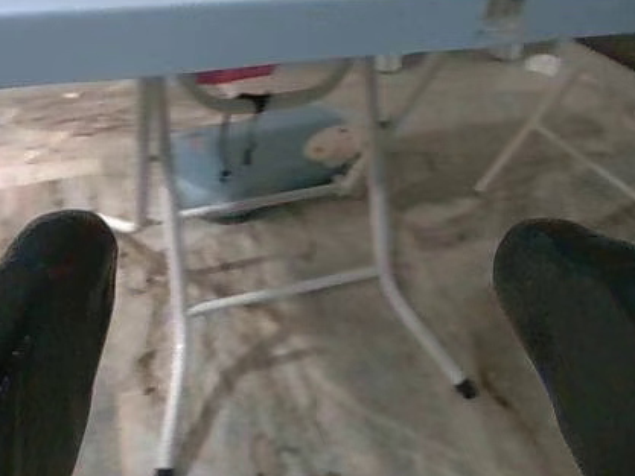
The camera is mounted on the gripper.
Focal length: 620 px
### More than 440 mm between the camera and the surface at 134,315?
yes

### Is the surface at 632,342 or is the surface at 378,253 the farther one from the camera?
Of the surface at 632,342 and the surface at 378,253, the more distant from the viewpoint is the surface at 378,253.

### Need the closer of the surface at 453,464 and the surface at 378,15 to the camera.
In the comparison between the surface at 453,464 and the surface at 378,15, the closer to the camera is the surface at 378,15.

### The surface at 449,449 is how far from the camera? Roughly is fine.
The photo places the surface at 449,449 at a depth of 943 mm.

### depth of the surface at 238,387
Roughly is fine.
The surface at 238,387 has a depth from the camera of 978 mm.

